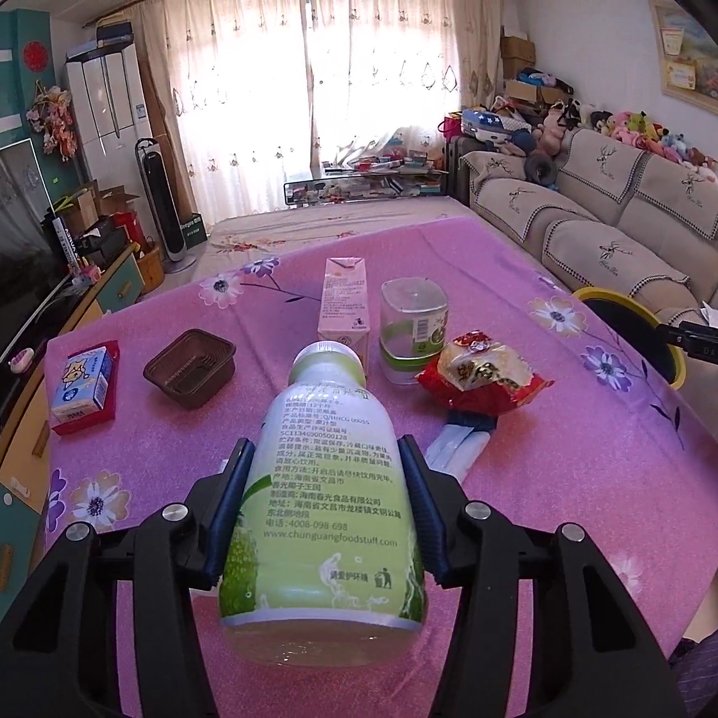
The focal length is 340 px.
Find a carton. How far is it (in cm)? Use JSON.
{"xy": [344, 310], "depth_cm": 26.5}
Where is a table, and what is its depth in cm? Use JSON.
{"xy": [545, 486], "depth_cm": 18.6}
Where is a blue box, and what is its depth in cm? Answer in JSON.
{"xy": [82, 381], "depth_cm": 26.5}
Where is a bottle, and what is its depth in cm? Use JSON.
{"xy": [324, 486], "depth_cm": 8.6}
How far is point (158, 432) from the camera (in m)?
0.255
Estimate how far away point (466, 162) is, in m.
1.905
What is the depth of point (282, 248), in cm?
175.4
